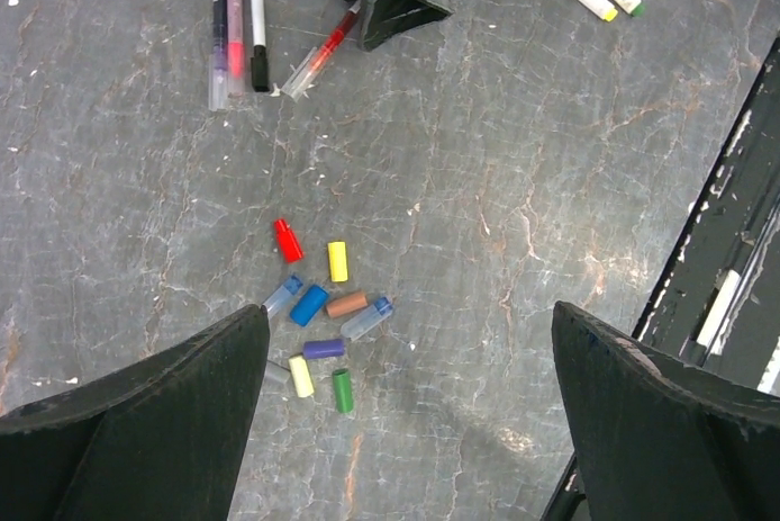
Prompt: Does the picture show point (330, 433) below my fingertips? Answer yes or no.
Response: Yes.

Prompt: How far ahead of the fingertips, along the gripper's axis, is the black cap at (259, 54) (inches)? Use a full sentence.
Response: The approach-axis offset between the TCP and the black cap at (259, 54) is 10.7 inches.

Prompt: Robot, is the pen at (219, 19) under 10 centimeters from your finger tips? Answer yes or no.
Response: No

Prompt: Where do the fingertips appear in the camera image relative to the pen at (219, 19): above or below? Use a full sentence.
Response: The fingertips appear below the pen at (219, 19) in the camera image.

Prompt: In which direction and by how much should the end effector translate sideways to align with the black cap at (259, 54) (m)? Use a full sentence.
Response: For the fingers to line up with the black cap at (259, 54), the hand should shift 0.115 meters to the left.

